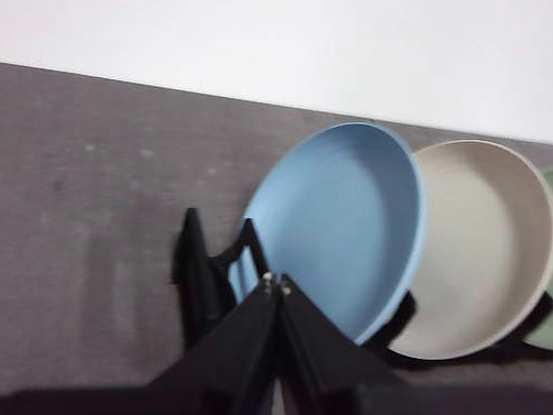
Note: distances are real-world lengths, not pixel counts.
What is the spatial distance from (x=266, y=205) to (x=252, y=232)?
5.2 cm

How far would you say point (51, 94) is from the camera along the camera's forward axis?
0.64 metres

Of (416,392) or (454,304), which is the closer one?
(416,392)

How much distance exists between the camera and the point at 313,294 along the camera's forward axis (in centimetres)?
39.8

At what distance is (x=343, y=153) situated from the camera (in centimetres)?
43.3

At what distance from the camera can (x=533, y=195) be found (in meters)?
0.40

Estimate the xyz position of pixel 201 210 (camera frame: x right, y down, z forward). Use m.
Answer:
(-0.081, 0.004, 0.542)

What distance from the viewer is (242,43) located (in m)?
0.77

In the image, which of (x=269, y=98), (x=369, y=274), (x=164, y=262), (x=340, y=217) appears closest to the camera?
(x=369, y=274)

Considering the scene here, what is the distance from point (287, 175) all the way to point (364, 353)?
37.7 centimetres

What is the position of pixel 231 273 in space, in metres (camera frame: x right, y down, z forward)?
(-0.040, 0.059, 0.445)

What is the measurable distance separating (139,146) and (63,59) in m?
0.22

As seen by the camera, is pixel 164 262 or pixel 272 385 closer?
pixel 272 385

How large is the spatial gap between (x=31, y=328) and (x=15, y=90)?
1.228 ft

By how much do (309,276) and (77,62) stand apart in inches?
20.19

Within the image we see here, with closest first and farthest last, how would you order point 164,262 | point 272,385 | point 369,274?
point 272,385 → point 369,274 → point 164,262

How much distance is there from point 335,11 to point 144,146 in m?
0.39

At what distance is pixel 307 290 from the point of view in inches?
15.94

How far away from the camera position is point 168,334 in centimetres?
40.2

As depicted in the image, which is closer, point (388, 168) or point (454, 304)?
point (388, 168)

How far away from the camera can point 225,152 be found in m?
0.66

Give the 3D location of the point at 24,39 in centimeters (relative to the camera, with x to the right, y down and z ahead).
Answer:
(-34.3, -23.0, 67.7)

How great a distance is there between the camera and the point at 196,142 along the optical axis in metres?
0.65
